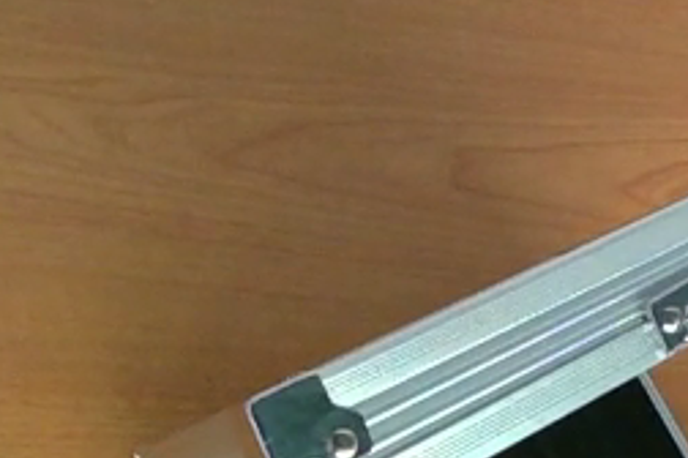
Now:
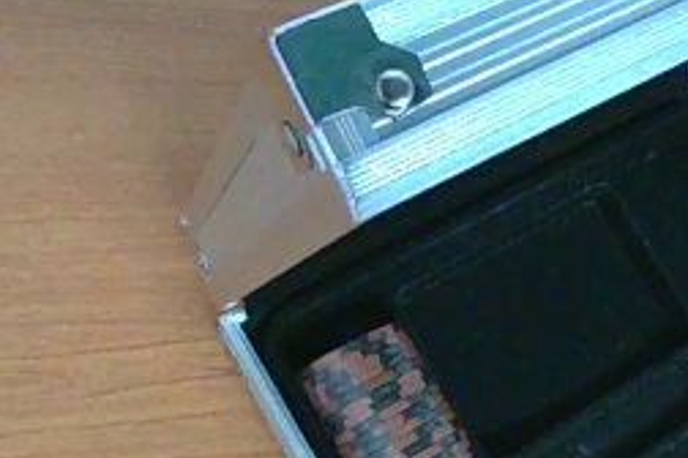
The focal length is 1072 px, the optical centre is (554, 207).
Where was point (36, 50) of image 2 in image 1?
[14, 242]
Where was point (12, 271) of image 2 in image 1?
out of view
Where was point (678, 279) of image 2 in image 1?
out of view
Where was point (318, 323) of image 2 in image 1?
out of view
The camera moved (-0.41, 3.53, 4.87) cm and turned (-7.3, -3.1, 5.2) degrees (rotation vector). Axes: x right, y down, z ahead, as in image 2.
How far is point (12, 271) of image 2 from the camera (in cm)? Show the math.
In image 1: out of view, so can't triangulate
Estimated depth: about 36.0 cm
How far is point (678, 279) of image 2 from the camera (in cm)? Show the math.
In image 1: out of view, so can't triangulate
Estimated depth: about 41.0 cm
